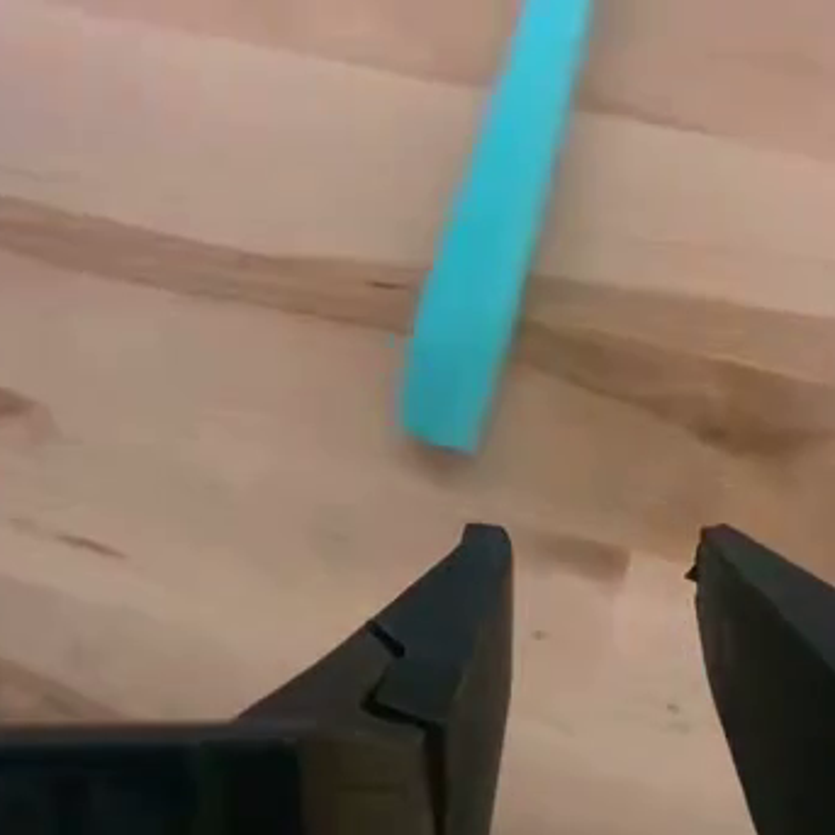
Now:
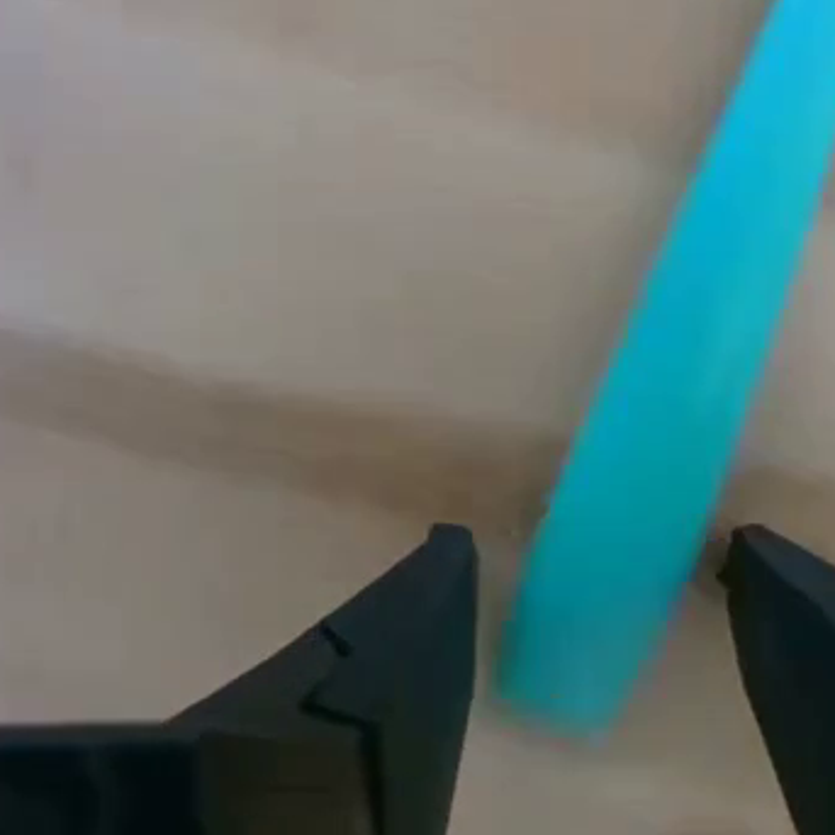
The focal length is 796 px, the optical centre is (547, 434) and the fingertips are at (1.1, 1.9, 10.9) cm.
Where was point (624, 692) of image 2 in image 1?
[478, 419]
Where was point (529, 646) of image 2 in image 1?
[416, 384]
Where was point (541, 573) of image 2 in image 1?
[422, 348]
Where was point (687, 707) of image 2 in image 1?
[534, 447]
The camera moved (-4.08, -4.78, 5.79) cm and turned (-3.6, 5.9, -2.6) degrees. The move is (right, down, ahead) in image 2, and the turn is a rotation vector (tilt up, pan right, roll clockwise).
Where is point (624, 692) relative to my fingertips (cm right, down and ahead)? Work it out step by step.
In image 1: (478, 419)
Lens distortion: small
With the camera's turn undone = (478, 419) rotated by (3.6, -5.9, 2.6) degrees = (396, 363)
Shift in y = 363 - 692 = -329 px
Pixels from centre = 363 - 434 = -71 px
Depth = (focal length × move down - pixels from centre × move ahead) / shift = (796 × (-4.78) - (-71) × 5.79) / (-329) = (-3804.88 - (-411.09)) / (-329) = -3393.79 / (-329) = 10.3 cm
Right of the camera = (x - centre x) × depth / focal length = (624 - 547) × 10.3 / 796 = 1.0 cm
Down from the camera = (y - centre y) × depth / focal length = (692 - 434) × 10.3 / 796 = 3.3 cm
From the fingertips = (right, down, depth) - fingertips = (1.0, 3.3, 10.3) - (1.1, 1.9, 10.9) = (-0.1, 1.4, -0.6) cm
Between the fingers? maybe
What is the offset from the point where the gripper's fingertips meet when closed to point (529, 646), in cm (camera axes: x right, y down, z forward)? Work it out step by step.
In image 1: (416, 384)
Lens distortion: small
With the camera's turn undone = (416, 384) rotated by (3.6, -5.9, 2.6) degrees = (333, 324)
Shift in y = 324 - 646 = -322 px
Pixels from centre = 324 - 434 = -110 px
Depth = (focal length × move down - pixels from centre × move ahead) / shift = (796 × (-4.78) - (-110) × 5.79) / (-322) = (-3804.88 - (-636.9)) / (-322) = -3167.98 / (-322) = 9.8 cm
Right of the camera = (x - centre x) × depth / focal length = (529 - 547) × 9.8 / 796 = -0.2 cm
Down from the camera = (y - centre y) × depth / focal length = (646 - 434) × 9.8 / 796 = 2.6 cm
From the fingertips = (right, down, depth) - fingertips = (-0.2, 2.6, 9.8) - (1.1, 1.9, 10.9) = (-1.3, 0.7, -1.1) cm
Between the fingers? yes
